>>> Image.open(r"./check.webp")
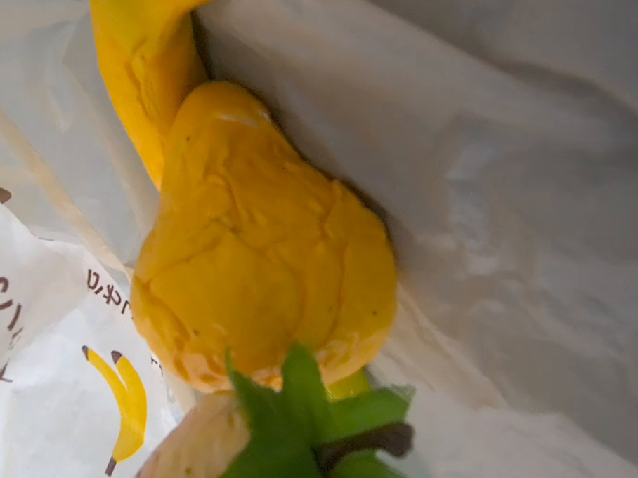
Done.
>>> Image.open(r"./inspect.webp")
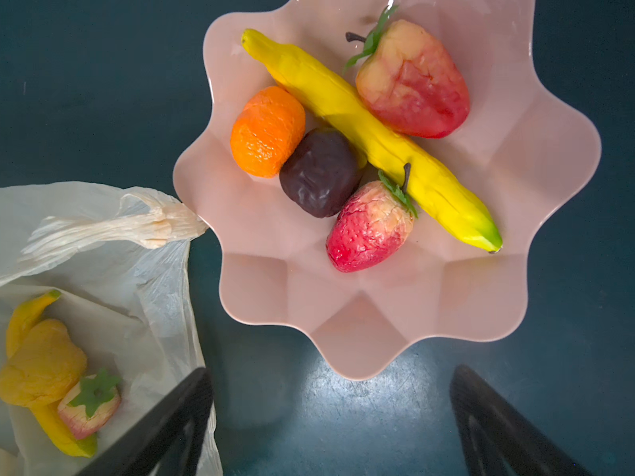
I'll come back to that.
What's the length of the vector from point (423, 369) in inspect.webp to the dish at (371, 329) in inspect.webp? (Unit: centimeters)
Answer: 7.9
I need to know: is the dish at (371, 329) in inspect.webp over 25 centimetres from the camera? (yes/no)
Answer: No
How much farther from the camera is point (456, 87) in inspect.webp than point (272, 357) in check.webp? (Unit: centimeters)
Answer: 5.7
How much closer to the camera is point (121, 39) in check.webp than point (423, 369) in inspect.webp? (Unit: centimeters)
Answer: 12.4
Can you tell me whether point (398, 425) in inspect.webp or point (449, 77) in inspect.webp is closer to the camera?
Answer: point (449, 77) in inspect.webp
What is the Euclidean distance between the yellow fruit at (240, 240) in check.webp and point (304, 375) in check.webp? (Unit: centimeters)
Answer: 2.9
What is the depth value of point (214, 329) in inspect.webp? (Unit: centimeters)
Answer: 28.7
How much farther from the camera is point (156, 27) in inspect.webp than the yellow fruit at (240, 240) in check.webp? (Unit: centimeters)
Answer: 16.5
